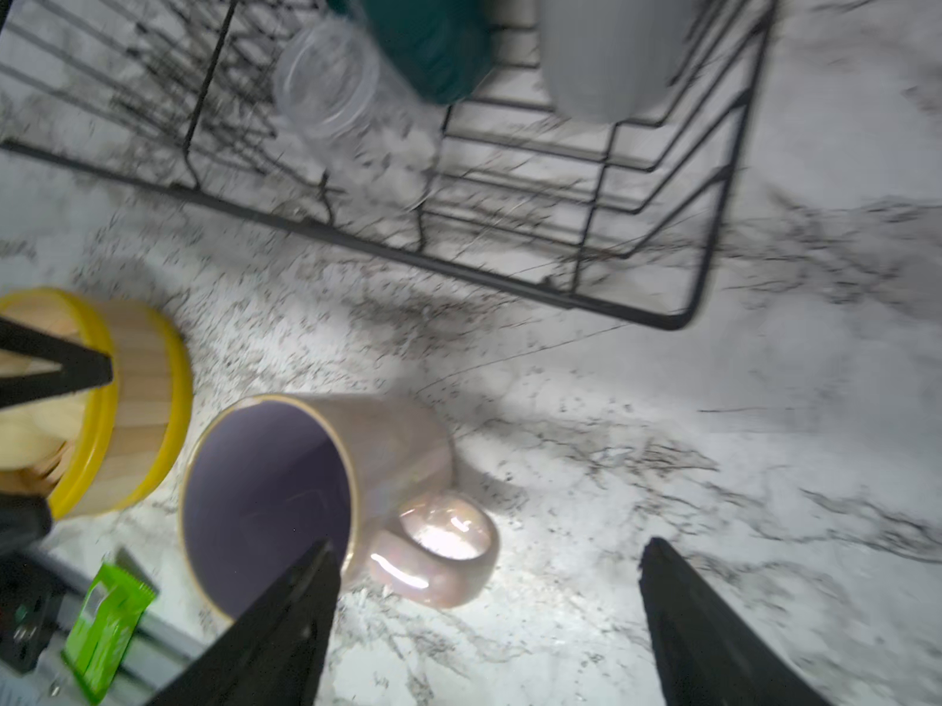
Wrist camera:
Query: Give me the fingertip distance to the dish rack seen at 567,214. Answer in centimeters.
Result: 21.7cm
